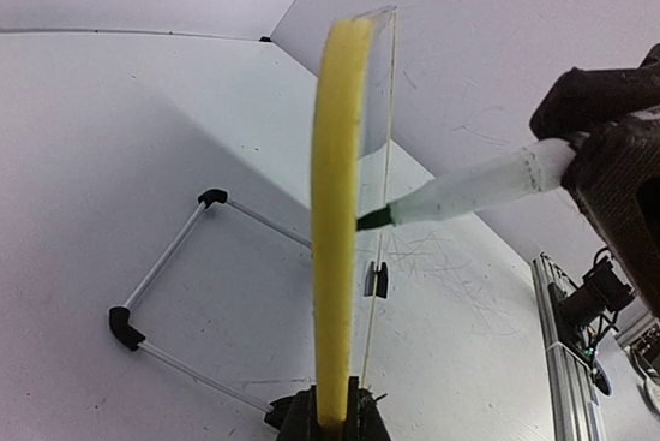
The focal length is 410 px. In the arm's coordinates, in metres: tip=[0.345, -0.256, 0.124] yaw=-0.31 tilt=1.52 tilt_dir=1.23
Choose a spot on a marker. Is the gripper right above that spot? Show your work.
Marker: pixel (479, 185)
Going straight down, the gripper lands at: (338, 402)
Offset right in the picture ≈ -0.009 m (measured parallel to the ground, though from here the point appears right of the landing spot)
Offset up in the picture ≈ 0.006 m
Picture right, in the arm's axes = (cos(yaw), sin(yaw)) = (cos(-0.31), sin(-0.31)) = (0.952, -0.305)
Picture up, in the arm's axes = (-sin(yaw), cos(yaw)) = (0.305, 0.952)
Move = offset right × picture right + offset up × picture up = -0.009 × (0.952, -0.305) + 0.006 × (0.305, 0.952) = (-0.007, 0.008) m
Target = tip + move = (0.345, -0.256) + (-0.007, 0.008) = (0.338, -0.248) m
Length of the move = √((-0.007)² + 0.008²) = 0.011 m
Lined up (within 0.02 m)? 0.011 < 0.02, so yes
